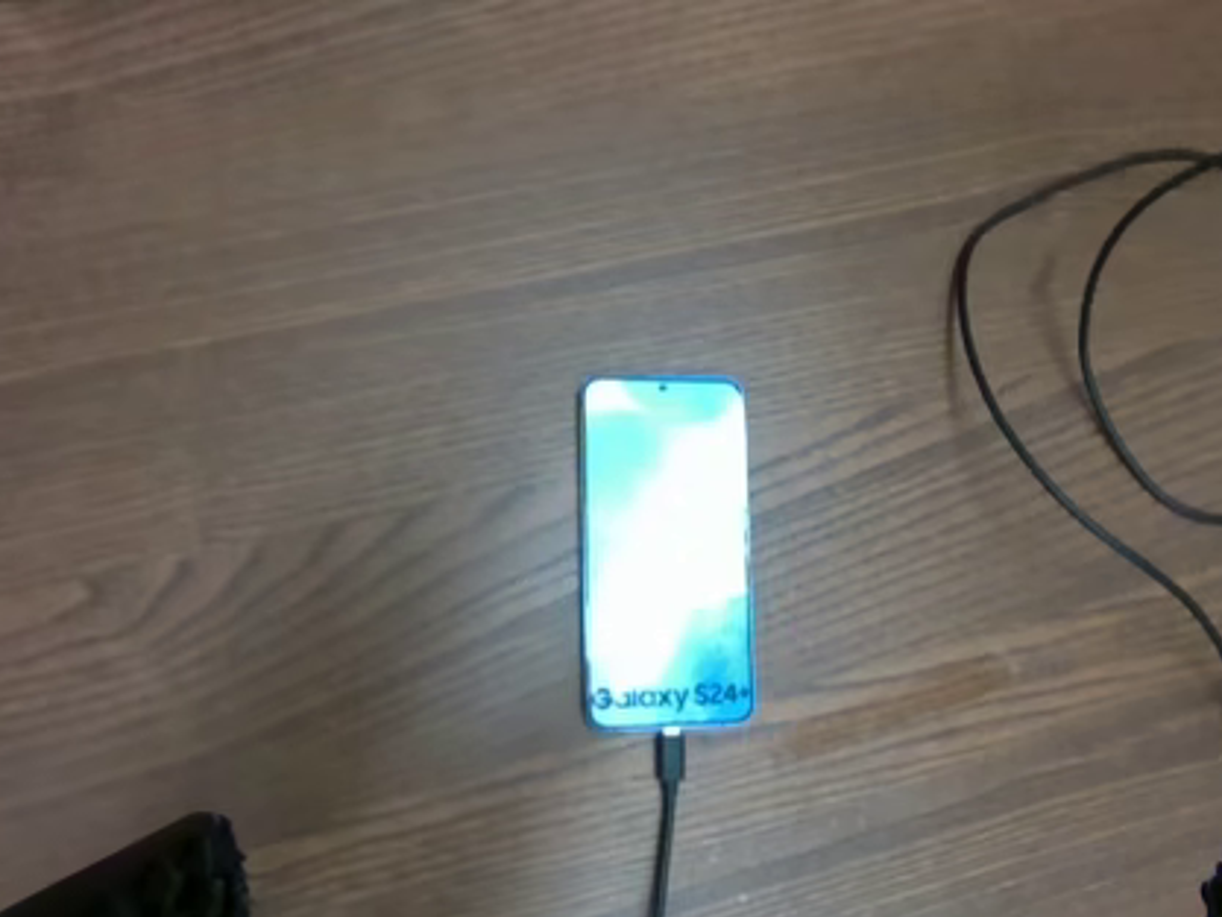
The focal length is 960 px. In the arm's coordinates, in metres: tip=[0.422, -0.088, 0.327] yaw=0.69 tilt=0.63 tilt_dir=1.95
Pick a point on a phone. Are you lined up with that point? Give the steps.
Phone: at (666, 599)
Going straight down, the gripper lands at: (539, 706)
Offset right in the image ~ 0.054 m
Offset up in the image ~ 0.048 m
Image right, in the arm's axes = (cos(yaw), sin(yaw)) = (cos(0.69), sin(0.69)) = (0.771, 0.637)
Image up, in the arm's axes = (-sin(yaw), cos(yaw)) = (-0.637, 0.771)
Move = offset right * image right + offset up * image up = 0.054 * (0.771, 0.637) + 0.048 * (-0.637, 0.771) = (0.011, 0.071) m
Target = tip + move = (0.422, -0.088) + (0.011, 0.071) = (0.433, -0.017) m
Distance to move = sqrt(0.011**2 + 0.071**2) = 0.072 m
Lined up (within 0.02 m)? 0.072 >= 0.02, so no
